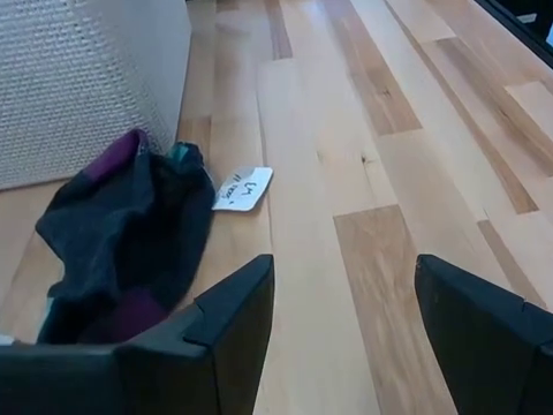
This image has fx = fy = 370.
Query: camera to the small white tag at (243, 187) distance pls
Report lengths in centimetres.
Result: The small white tag at (243, 187) sits about 28.2 cm away.
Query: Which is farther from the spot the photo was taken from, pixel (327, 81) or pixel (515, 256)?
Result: Pixel (327, 81) lies farther out.
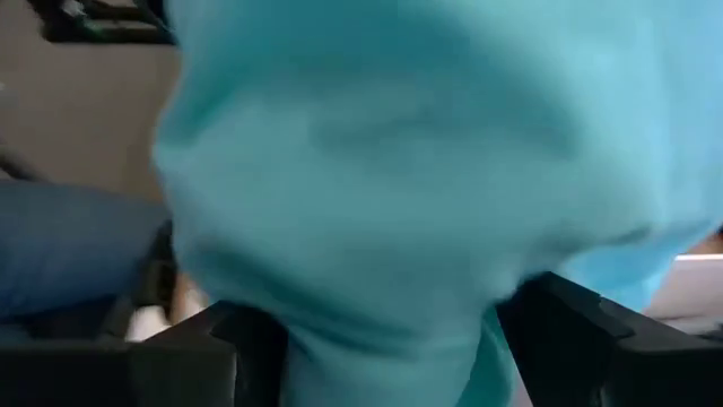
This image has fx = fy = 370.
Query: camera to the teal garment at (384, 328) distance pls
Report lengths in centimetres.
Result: The teal garment at (384, 328) sits about 7.4 cm away.
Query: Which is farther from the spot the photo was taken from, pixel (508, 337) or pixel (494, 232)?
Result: Pixel (508, 337) lies farther out.
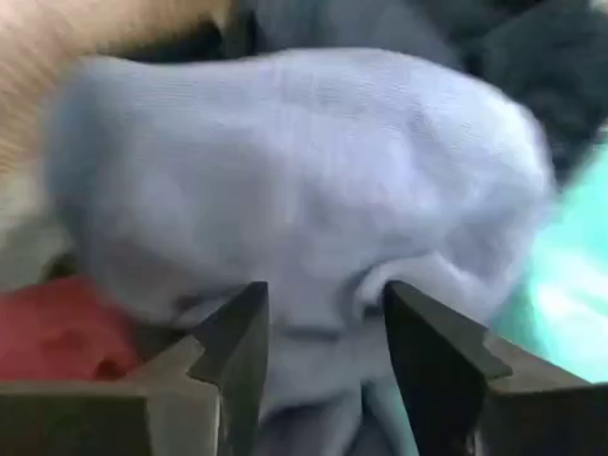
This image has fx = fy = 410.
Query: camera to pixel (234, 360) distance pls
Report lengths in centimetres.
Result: Pixel (234, 360) sits about 6.8 cm away.
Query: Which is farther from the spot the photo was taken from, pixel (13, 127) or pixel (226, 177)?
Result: Pixel (13, 127) lies farther out.
